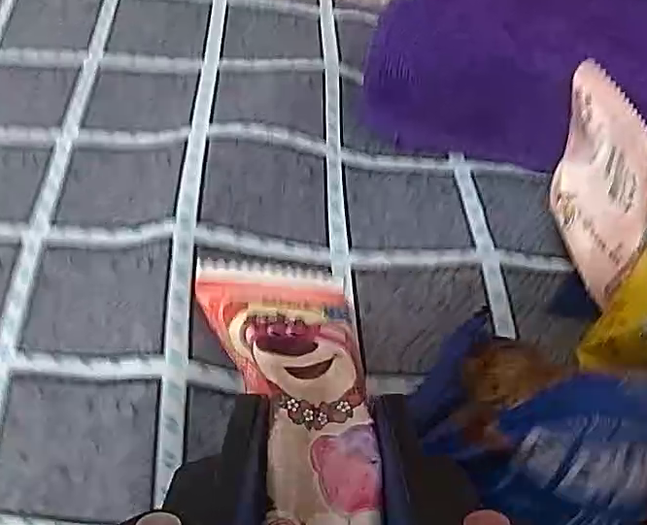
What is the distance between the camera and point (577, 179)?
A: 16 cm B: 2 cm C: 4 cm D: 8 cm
A
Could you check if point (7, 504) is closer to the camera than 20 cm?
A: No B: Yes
B
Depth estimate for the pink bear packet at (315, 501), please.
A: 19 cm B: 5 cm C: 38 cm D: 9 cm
D
